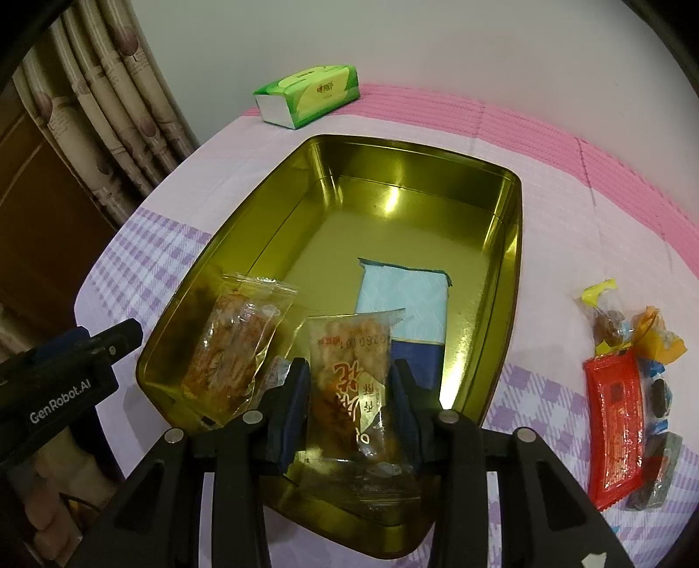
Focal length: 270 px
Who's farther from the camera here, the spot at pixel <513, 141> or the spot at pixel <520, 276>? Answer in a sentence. As for the spot at pixel <513, 141> and the spot at pixel <520, 276>, the farther away is the spot at pixel <513, 141>.
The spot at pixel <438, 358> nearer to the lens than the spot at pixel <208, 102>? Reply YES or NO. YES.
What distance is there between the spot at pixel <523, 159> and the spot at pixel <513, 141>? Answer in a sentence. The Euclidean distance from the spot at pixel <523, 159> to the spot at pixel <513, 141> measures 4.3 cm.
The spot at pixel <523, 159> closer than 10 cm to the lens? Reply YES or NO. NO.
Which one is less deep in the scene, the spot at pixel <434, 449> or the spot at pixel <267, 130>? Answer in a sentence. Between the spot at pixel <267, 130> and the spot at pixel <434, 449>, the nearer to the camera turns out to be the spot at pixel <434, 449>.
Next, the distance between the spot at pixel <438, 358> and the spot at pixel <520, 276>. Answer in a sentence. In the real scene, the spot at pixel <438, 358> and the spot at pixel <520, 276> are separated by 9.4 cm, point to point.
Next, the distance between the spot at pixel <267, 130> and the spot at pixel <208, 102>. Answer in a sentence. The estimated distance from the spot at pixel <208, 102> to the spot at pixel <267, 130> is 51.2 cm.
